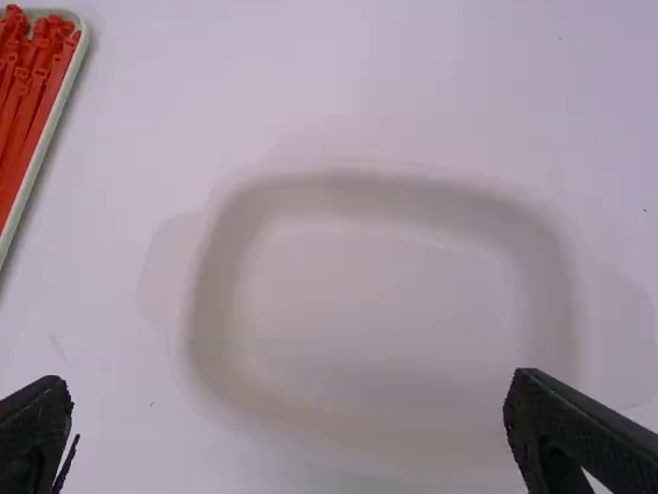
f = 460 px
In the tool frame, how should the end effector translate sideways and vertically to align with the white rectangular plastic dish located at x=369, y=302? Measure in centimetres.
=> 4.5 right, 7.4 down
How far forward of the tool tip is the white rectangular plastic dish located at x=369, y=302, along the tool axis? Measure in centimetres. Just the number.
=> 14.2
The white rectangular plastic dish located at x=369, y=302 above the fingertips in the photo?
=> yes
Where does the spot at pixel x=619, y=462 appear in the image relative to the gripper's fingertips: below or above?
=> below
